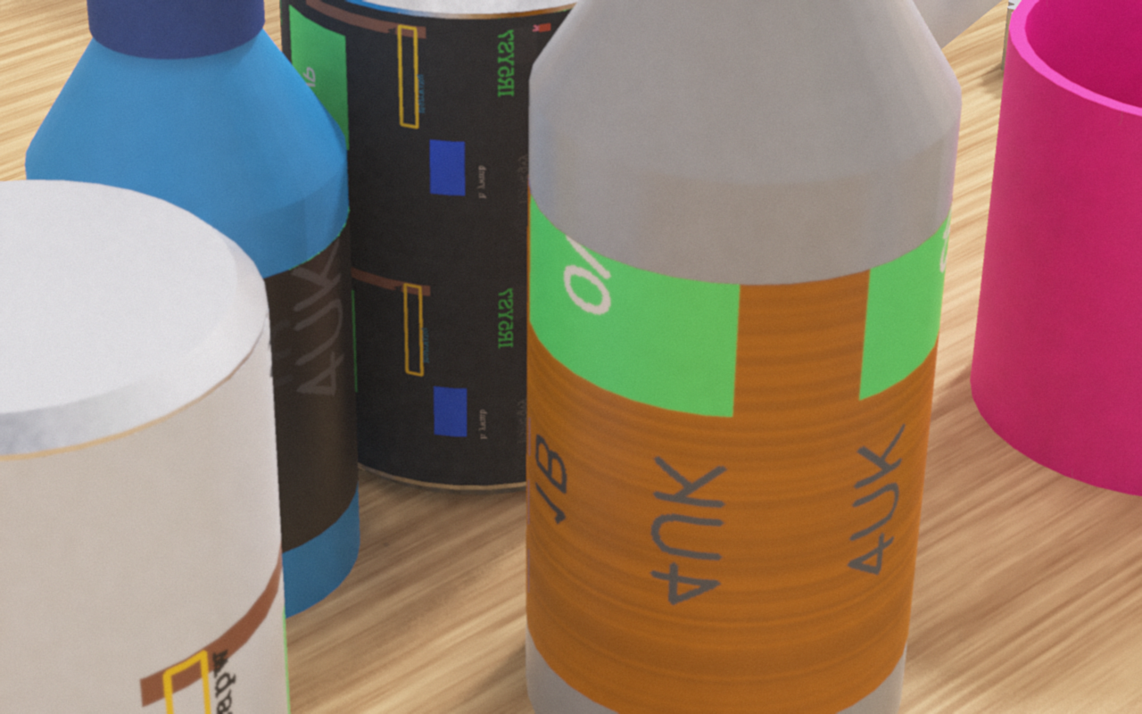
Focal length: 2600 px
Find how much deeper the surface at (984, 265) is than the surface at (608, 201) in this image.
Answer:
150 millimeters
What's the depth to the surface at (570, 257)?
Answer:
402 millimeters
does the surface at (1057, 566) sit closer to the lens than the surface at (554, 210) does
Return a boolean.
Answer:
false
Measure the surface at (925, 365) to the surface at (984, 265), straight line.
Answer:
127 millimeters
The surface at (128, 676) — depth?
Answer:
364 millimeters
